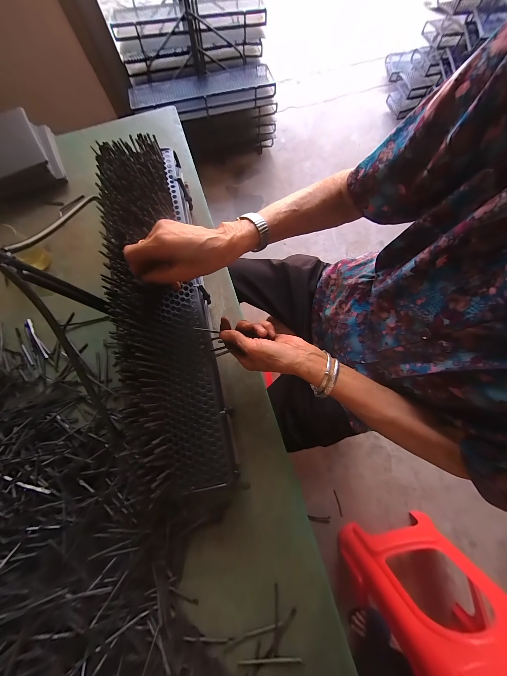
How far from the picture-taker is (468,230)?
0.182 m

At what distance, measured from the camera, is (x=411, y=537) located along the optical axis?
30.67 inches

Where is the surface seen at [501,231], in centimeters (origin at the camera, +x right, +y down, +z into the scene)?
(18.7, -8.1, 16.6)

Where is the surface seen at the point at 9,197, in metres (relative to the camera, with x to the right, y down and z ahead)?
(-0.536, -0.308, 0.480)

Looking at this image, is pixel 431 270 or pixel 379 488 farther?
pixel 379 488

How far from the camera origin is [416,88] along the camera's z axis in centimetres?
124.2

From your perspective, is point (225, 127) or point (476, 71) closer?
point (476, 71)

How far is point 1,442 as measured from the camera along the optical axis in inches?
14.43

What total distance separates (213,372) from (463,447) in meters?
0.325

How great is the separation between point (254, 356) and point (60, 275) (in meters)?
0.486

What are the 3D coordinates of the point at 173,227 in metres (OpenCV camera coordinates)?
(-0.093, -0.128, 0.254)

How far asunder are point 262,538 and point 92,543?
26.2 centimetres

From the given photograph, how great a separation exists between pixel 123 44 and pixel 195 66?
0.965 ft

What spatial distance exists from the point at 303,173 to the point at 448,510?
1.835m

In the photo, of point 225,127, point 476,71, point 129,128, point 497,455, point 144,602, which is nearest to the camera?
point 476,71

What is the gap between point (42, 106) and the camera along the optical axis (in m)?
1.058

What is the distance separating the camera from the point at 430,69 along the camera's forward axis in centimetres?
118.3

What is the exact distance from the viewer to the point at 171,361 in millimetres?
346

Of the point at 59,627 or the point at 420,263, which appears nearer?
the point at 420,263

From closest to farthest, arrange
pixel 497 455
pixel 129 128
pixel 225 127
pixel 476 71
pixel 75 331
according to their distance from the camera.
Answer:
pixel 476 71 < pixel 497 455 < pixel 75 331 < pixel 129 128 < pixel 225 127

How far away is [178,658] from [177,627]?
32 mm

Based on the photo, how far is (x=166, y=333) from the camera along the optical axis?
1.152ft

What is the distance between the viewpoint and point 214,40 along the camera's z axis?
947 mm
